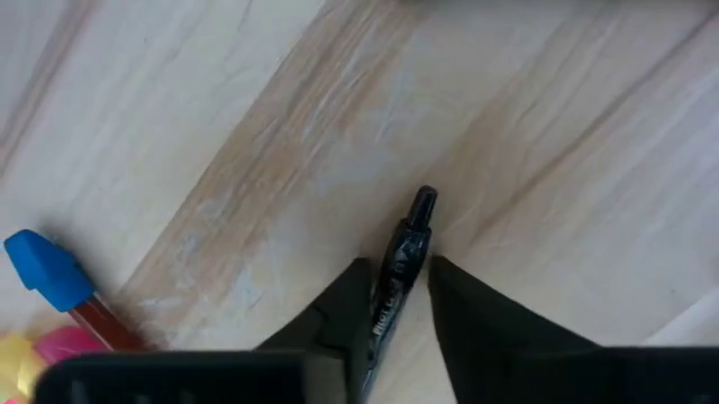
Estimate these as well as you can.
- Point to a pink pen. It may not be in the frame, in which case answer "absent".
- absent
